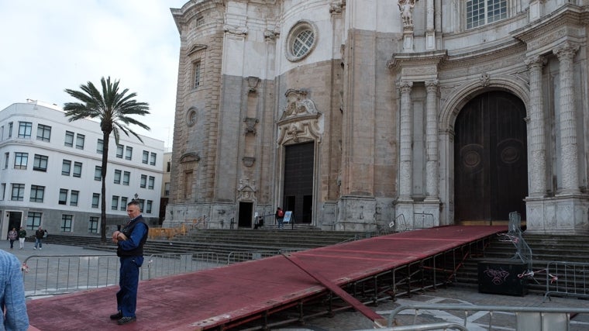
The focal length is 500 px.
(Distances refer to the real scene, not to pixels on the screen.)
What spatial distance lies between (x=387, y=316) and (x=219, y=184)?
82.1 ft

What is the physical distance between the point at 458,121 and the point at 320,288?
18.7m

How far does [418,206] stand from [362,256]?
504 inches

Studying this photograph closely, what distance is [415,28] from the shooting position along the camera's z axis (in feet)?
83.6

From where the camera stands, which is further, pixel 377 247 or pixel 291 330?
pixel 377 247

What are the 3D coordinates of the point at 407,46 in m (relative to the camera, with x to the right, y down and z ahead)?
(5.62, -5.91, 25.00)

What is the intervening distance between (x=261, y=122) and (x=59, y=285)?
22316 millimetres

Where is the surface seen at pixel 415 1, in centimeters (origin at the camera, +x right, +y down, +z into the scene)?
(608, -829, 2533)

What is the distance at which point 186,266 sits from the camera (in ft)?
53.6

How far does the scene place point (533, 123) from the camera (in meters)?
20.4

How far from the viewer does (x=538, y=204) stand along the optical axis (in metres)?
19.5

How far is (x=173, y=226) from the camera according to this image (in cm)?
3500

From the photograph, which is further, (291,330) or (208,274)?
(208,274)

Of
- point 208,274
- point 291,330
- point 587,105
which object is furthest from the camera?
point 587,105

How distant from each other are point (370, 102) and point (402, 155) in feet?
10.6

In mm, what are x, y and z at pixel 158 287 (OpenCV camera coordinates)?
(-2521, 2255, 9305)

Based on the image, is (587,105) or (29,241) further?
(29,241)

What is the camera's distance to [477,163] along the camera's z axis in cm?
2386

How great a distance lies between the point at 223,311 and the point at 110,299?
2499 millimetres

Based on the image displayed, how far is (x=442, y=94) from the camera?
24.6m

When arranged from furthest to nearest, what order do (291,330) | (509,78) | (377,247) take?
(509,78) → (377,247) → (291,330)

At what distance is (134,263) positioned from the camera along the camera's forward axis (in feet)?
22.9

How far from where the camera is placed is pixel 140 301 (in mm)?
8125
